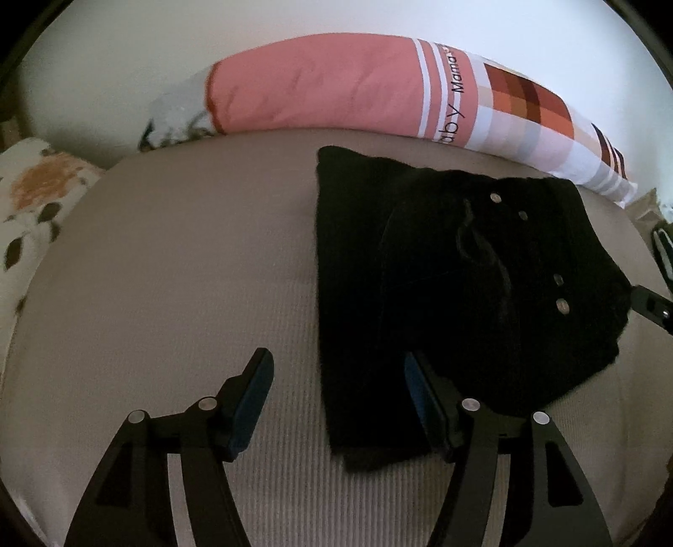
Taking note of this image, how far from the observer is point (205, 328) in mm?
128

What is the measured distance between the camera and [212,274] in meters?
0.152

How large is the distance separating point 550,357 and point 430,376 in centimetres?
7.6

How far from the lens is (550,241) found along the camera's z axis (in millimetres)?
137

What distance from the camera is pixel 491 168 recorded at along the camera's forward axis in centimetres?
27.8

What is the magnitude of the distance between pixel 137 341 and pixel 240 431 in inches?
4.04

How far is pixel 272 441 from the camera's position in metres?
0.095

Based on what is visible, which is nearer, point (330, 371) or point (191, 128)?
point (330, 371)

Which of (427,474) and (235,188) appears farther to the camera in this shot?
(235,188)

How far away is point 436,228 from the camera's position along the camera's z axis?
138 millimetres

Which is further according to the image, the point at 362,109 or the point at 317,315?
the point at 362,109

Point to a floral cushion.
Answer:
[38,197]

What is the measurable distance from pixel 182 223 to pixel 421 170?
0.196m

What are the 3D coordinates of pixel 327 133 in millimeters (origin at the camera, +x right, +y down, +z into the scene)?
(-13, -202, 303)

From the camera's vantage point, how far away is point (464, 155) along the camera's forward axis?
29.1 centimetres

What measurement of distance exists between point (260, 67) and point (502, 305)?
0.382 meters

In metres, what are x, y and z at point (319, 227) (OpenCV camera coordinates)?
(-0.010, -0.033, 0.144)

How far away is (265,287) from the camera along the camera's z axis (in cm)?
14.7
